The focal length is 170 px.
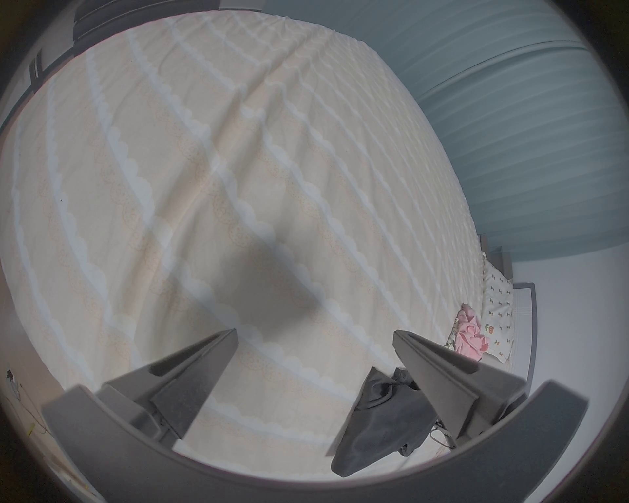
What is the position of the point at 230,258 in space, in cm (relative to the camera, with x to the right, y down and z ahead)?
(-7.1, 0.6, 13.9)

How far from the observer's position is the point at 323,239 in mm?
195

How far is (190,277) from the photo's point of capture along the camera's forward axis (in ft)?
0.387

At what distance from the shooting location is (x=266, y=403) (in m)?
0.134

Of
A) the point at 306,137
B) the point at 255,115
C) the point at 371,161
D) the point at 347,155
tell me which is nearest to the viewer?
the point at 255,115

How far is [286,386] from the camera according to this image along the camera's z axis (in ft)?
0.487

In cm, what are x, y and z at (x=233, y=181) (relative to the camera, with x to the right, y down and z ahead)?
(-7.3, -6.4, 14.2)

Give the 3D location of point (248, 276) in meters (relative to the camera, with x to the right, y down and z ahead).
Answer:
(-0.058, 0.022, 0.145)

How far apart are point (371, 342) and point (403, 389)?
11.8cm

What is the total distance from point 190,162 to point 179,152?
1.7 cm

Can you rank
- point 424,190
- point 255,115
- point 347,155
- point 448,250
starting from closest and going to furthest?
point 255,115, point 347,155, point 424,190, point 448,250

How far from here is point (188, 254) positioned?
0.116 m

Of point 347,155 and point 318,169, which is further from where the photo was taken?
point 347,155

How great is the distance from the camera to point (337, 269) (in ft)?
0.661

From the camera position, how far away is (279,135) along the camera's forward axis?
17.7 centimetres

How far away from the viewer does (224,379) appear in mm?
118

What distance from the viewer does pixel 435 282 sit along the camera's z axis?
1.187 feet

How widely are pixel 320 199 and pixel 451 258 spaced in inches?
20.57

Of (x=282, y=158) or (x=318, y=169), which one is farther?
(x=318, y=169)

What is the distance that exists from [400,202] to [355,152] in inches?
5.23

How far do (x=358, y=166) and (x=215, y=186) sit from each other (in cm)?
21.2

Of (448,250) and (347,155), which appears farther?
(448,250)

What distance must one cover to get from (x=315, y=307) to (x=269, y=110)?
244 millimetres
